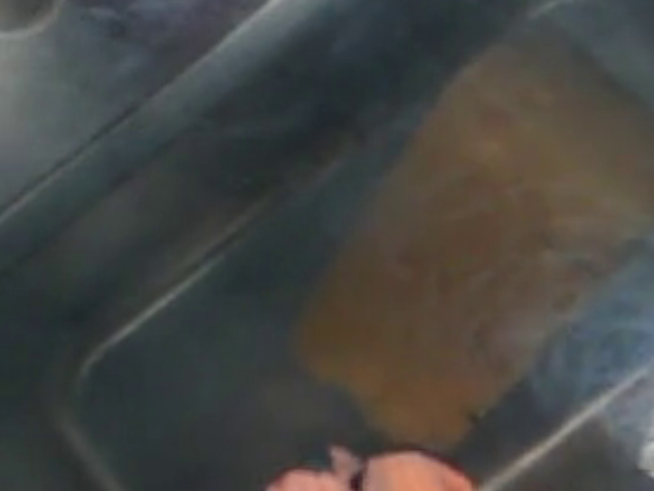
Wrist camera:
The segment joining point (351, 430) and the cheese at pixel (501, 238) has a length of 4.1 cm.
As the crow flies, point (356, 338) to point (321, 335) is 0.6 cm.
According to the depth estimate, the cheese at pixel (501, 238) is 19.1 cm from the camera.
